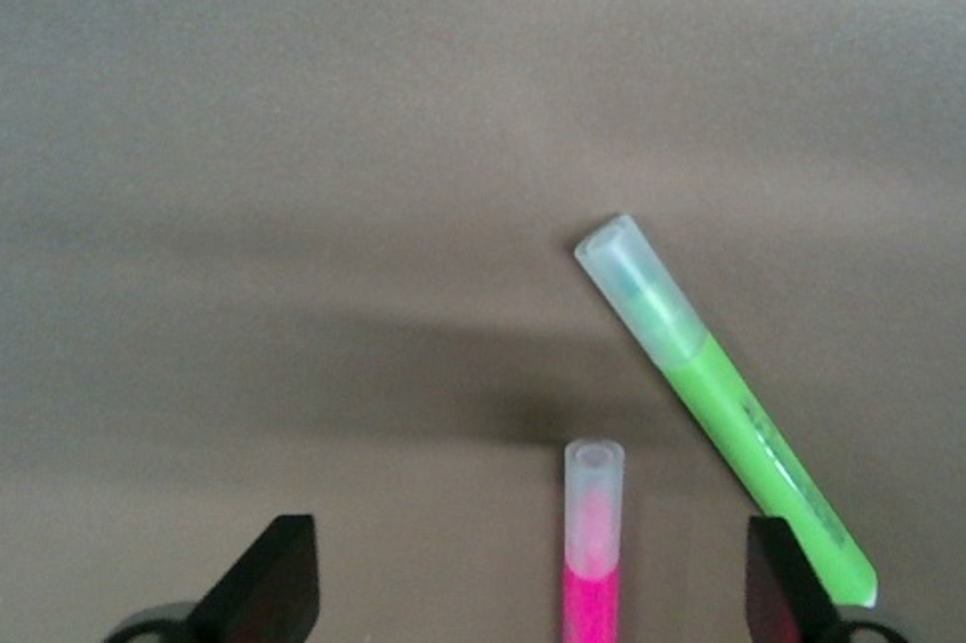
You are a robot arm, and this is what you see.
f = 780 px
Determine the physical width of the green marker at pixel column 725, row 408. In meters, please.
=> Maybe 0.016 meters.
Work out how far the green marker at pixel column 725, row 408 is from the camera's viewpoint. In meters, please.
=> Around 0.197 meters.
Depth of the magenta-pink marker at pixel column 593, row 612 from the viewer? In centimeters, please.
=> About 22.3 centimeters.
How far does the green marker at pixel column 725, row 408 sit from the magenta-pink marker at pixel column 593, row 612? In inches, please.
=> Straight line: 3.0 inches.
